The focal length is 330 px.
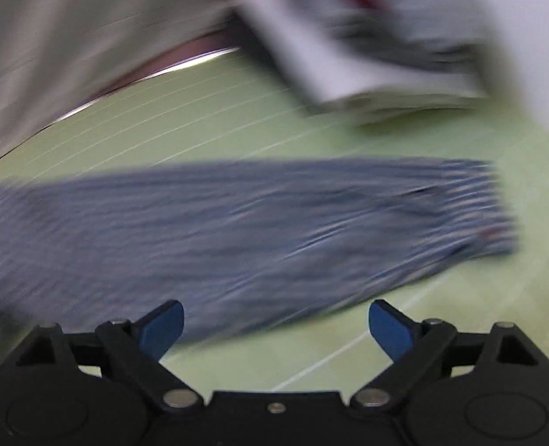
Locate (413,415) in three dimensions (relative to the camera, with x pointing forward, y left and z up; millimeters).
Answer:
(48, -25, -35)

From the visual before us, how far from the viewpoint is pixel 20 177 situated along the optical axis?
1.124 ft

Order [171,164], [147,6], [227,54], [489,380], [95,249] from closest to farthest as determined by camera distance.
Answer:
[489,380]
[95,249]
[171,164]
[147,6]
[227,54]

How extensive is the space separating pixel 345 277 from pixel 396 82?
0.184 metres

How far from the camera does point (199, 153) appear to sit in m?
0.324

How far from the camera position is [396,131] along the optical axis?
1.065 ft

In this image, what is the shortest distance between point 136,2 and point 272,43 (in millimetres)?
246

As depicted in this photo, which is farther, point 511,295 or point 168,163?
point 168,163

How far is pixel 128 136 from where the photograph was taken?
1.188 feet

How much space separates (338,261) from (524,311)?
15.1 cm

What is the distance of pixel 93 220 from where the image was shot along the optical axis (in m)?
0.273

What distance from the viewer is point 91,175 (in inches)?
12.38

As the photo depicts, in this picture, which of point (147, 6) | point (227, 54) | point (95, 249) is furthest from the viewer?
point (227, 54)

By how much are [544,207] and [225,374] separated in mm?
323

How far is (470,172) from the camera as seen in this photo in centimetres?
27.3

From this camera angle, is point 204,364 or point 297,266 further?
point 297,266

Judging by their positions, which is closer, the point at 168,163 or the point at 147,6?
the point at 168,163

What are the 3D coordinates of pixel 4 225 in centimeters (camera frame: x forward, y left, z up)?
(26.6, 29.1, -0.2)

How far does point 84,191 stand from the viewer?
299 mm

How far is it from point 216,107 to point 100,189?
0.170 metres

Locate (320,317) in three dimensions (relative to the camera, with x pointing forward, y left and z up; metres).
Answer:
(0.205, -0.030, -0.061)

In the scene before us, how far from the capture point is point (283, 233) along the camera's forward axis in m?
0.237

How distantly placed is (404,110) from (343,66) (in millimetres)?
89
